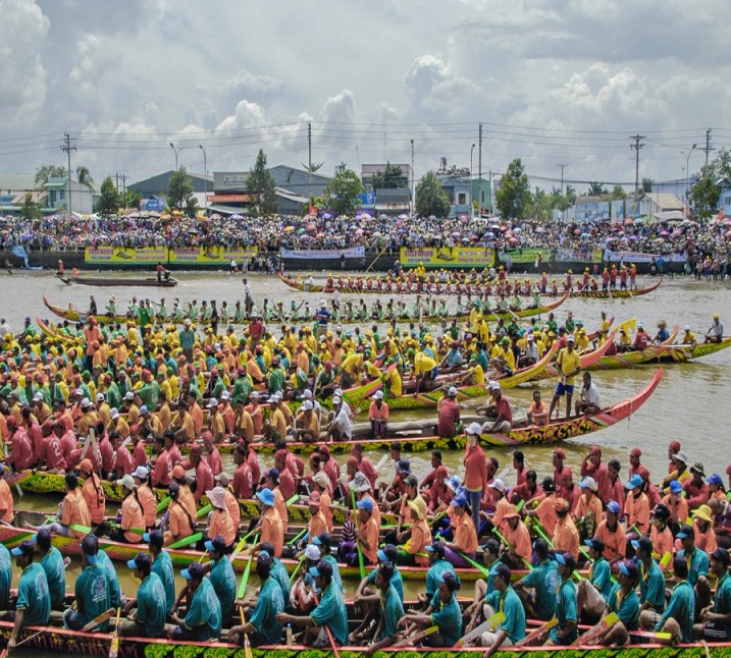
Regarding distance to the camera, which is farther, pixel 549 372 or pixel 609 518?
pixel 549 372

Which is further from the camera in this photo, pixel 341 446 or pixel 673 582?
pixel 341 446

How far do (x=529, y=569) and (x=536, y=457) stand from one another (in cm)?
573

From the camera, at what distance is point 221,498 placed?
8.68 meters

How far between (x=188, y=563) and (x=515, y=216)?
60847mm

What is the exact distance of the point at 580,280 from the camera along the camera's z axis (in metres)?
39.1

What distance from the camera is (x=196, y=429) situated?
42.9 ft

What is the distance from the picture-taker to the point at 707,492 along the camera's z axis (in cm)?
978

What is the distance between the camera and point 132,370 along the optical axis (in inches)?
633

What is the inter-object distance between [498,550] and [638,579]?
1.55 metres

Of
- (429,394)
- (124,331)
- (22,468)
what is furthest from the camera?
(124,331)

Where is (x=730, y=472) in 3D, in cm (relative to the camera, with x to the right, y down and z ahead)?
(501, 197, 1085)

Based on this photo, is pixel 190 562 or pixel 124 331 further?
pixel 124 331

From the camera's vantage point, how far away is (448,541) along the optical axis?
9.28 meters

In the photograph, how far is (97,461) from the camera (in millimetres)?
11090

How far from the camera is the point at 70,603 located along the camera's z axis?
7.91 meters

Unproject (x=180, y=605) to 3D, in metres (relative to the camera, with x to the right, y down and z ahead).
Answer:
(-1.84, 2.76, 7.77)

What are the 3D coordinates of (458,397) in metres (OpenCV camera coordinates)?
(2.01, 1.49, 17.04)

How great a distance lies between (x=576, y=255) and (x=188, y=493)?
40324 millimetres

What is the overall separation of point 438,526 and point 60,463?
5753 millimetres

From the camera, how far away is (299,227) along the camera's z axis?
56326 millimetres

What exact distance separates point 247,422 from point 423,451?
3.20 meters

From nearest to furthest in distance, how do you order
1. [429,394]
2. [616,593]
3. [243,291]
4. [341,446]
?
1. [616,593]
2. [341,446]
3. [429,394]
4. [243,291]
